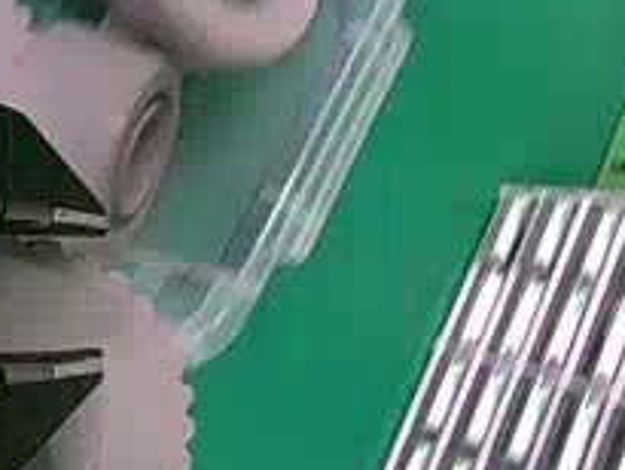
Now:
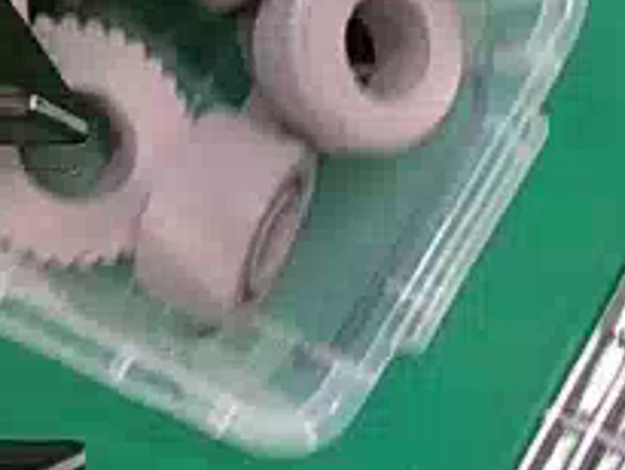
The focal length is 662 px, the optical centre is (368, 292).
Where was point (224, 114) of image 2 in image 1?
[74, 25]
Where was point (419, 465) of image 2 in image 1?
[315, 403]
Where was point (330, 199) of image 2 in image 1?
[201, 123]
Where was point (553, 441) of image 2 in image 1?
[443, 369]
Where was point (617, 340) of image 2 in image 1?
[494, 269]
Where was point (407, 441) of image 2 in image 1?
[301, 379]
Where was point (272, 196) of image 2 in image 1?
[135, 109]
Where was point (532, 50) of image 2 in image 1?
out of view
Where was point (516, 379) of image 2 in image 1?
[403, 313]
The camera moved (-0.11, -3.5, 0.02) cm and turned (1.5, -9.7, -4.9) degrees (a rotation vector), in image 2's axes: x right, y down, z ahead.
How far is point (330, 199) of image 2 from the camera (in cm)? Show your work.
Same point in image 1: (201, 123)
Lens distortion: small
With the camera's turn undone = (201, 123) rotated by (-1.5, 9.7, 4.9) degrees = (331, 137)
Shift in y = 137 − 199 = -62 px
Pixels from centre = 137 − 292 = -155 px
Depth = (focal length × move down − pixels from centre × move ahead) / shift = (662 × (-3.5) − (-155) × 0.02) / (-62) = (-2317 − (-3.1)) / (-62) = -2313.9 / (-62) = 37.3 cm
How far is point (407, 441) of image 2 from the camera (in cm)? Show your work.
Same point in image 1: (301, 379)
Lens distortion: small
With the camera's turn undone = (301, 379) rotated by (-1.5, 9.7, 4.9) degrees = (405, 395)
Shift in y = 395 − 441 = -46 px
Pixels from centre = 395 − 292 = 103 px
Depth = (focal length × move down − pixels from centre × move ahead) / shift = (662 × (-3.5) − 103 × 0.02) / (-46) = (-2317 − 2.06) / (-46) = -2319.06 / (-46) = 50.4 cm
